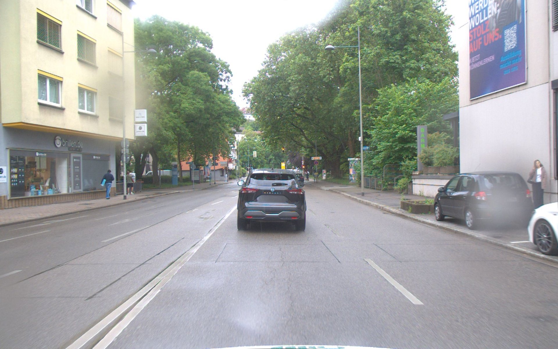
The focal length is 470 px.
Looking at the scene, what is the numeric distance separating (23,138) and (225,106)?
27.4m

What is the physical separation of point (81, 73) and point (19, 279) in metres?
22.3

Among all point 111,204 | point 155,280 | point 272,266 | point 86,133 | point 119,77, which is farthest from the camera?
point 119,77

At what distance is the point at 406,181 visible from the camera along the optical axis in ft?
95.0

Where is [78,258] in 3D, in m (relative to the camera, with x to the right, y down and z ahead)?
(-3.68, 1.49, 8.39)

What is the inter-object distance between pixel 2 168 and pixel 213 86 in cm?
3647

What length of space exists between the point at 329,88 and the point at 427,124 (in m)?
30.6

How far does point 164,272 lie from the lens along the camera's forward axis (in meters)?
7.00

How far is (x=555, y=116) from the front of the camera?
15.3 m

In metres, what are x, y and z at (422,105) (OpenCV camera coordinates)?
(11.70, -5.32, 39.62)

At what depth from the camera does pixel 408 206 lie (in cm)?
1843

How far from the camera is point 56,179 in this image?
1056 inches

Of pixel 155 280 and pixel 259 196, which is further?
pixel 259 196

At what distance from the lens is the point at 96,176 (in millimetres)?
29971

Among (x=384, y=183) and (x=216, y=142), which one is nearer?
(x=384, y=183)

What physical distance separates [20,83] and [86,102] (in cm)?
590

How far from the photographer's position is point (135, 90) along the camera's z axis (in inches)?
1337

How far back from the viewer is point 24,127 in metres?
22.5

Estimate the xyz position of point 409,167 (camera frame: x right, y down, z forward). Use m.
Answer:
(7.57, -0.26, 28.11)

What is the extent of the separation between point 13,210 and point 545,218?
836 inches

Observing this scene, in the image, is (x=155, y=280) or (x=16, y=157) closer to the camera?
(x=155, y=280)

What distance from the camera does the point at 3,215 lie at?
62.6 feet

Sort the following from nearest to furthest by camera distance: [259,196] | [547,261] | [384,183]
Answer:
1. [547,261]
2. [259,196]
3. [384,183]
